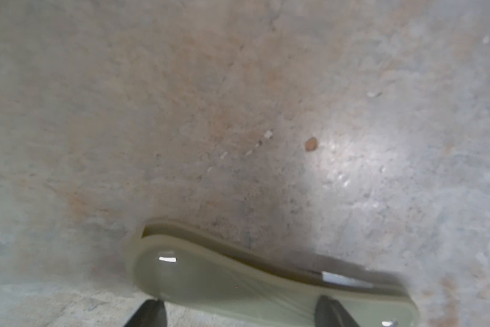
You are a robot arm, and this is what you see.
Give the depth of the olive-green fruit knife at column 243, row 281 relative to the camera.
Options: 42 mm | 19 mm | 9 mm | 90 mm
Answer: 90 mm
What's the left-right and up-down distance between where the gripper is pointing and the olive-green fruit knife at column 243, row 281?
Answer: 0 mm left / 12 mm up.
